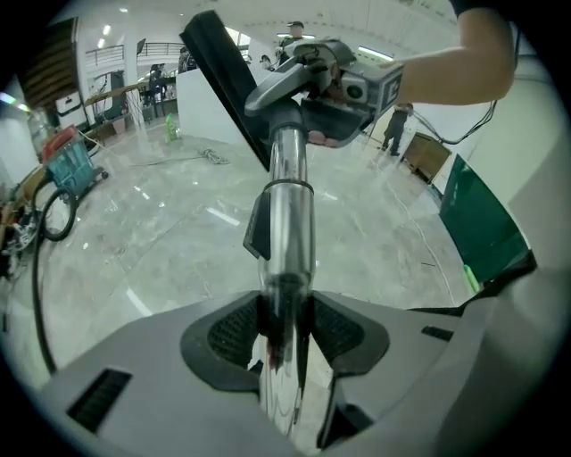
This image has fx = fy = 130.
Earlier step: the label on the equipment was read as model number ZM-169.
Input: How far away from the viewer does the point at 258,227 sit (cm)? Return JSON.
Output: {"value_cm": 9.9}
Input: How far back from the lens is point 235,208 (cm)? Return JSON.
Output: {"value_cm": 47.4}
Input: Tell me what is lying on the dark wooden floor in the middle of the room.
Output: The floor isn't dark wood; it is pale and shiny, with what looks like a cord lying on it.
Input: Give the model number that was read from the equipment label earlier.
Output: ZM-169
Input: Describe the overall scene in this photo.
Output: A fisheye view shows a large bright indoor space with a shiny, pale floor. Grey and black gripper parts are in the foreground around a shiny metal tube, and an arm reaches in from the upper right. People and assorted equipment are visible in the background.
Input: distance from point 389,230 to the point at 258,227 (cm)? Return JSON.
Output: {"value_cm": 70.4}
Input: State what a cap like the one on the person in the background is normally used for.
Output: Covering the head and shading the eyes
